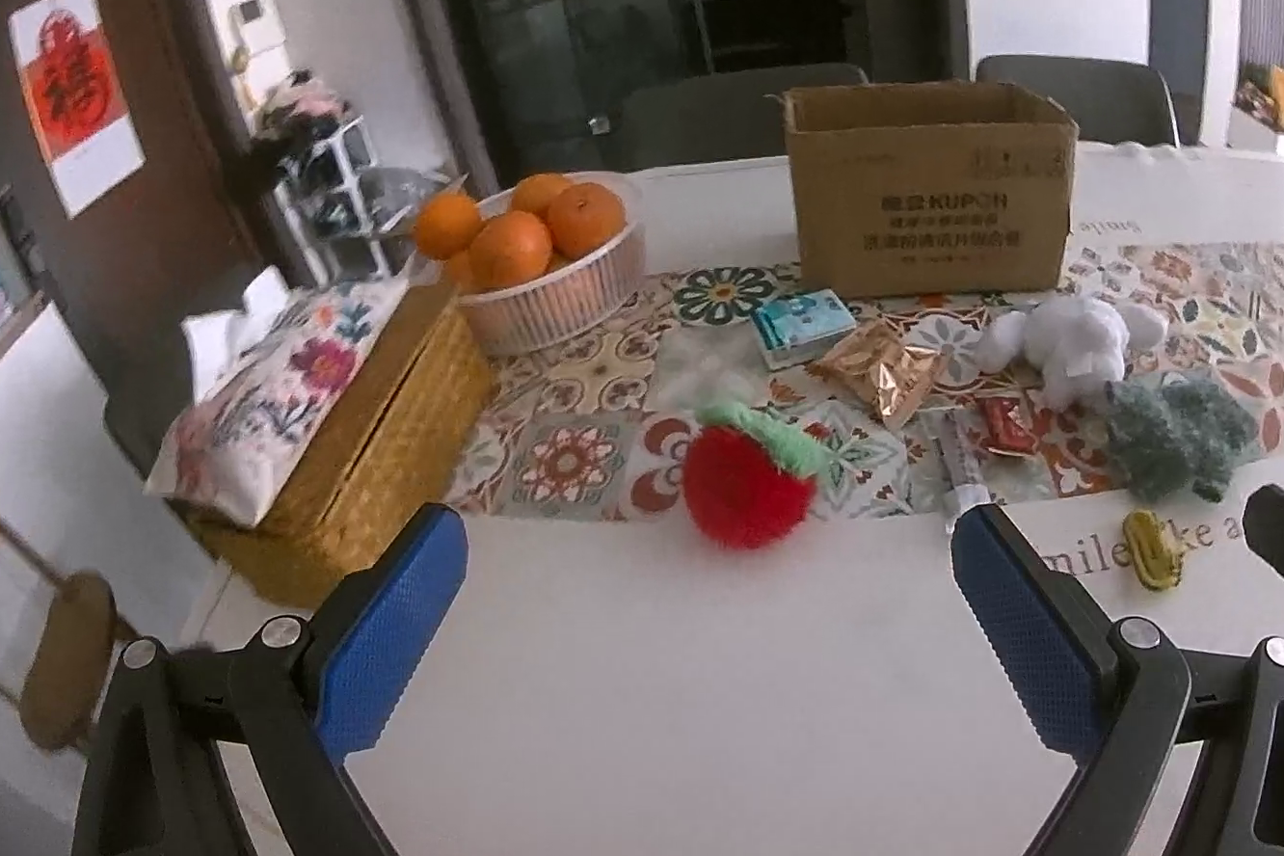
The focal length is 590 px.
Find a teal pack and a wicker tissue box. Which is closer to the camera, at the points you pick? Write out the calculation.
Teal pack: at (802, 327), depth ≈ 44.3 cm
Wicker tissue box: at (349, 447), depth ≈ 31.7 cm
Comparison: 31.7 < 44.3
Answer: wicker tissue box
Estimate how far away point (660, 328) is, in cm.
52.0
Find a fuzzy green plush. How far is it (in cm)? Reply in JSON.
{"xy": [1172, 438], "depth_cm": 28.1}
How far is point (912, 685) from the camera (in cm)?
24.6
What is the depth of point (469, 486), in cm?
40.5
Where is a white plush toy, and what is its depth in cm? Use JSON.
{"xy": [1071, 346], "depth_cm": 34.1}
